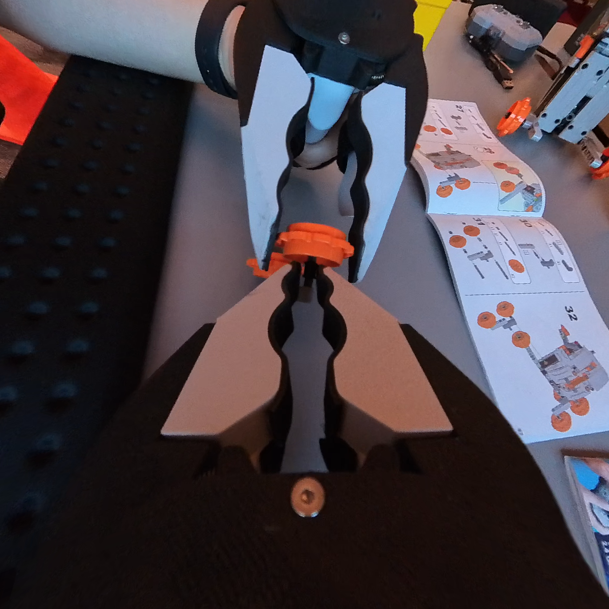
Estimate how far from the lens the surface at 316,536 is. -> Around 0.047 metres.
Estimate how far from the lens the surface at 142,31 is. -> Around 0.209 metres.
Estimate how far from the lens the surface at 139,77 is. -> Around 0.245 metres.
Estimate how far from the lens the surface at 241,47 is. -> Around 0.129 metres.
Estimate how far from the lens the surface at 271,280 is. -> Around 0.117 metres.
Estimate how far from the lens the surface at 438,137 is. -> Around 0.303 metres.
